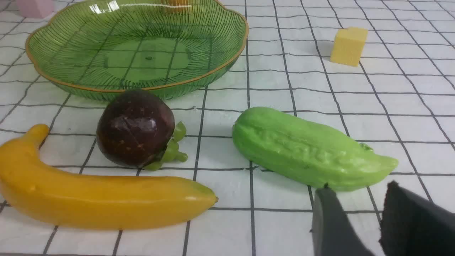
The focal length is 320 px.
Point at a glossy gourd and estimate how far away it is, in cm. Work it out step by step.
Location: (305, 149)
Endpoints: (233, 126), (384, 178)
Apparent size = √((384 - 233)² + (178 - 126)²) = 160 px
Real size ≈ 12.3 cm
Distance from the camera = focal length × real size / apparent size = 320 × 12.3 / 160 = 24.6 cm
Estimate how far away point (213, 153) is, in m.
0.294
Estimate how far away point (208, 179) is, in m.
0.272
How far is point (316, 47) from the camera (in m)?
0.436
